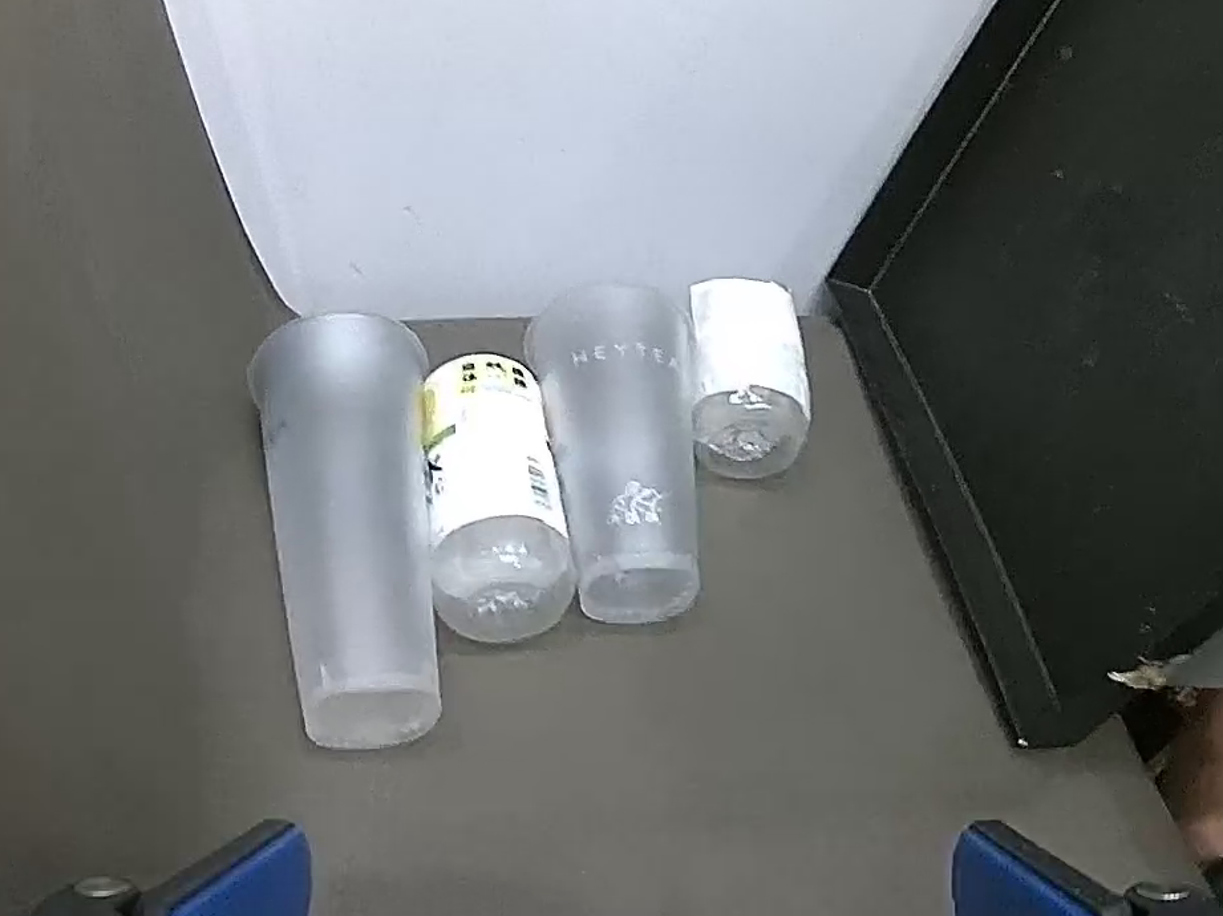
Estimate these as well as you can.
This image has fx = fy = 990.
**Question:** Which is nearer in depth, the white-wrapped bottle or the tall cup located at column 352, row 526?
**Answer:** the tall cup

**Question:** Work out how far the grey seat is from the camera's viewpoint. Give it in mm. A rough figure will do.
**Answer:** 369 mm

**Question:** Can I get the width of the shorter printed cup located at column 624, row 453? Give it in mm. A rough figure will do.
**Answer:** 60 mm

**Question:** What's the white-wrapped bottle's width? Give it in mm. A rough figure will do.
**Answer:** 55 mm

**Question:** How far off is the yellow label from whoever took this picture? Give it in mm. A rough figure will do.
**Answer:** 388 mm

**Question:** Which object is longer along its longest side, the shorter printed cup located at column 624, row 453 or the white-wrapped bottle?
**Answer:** the shorter printed cup

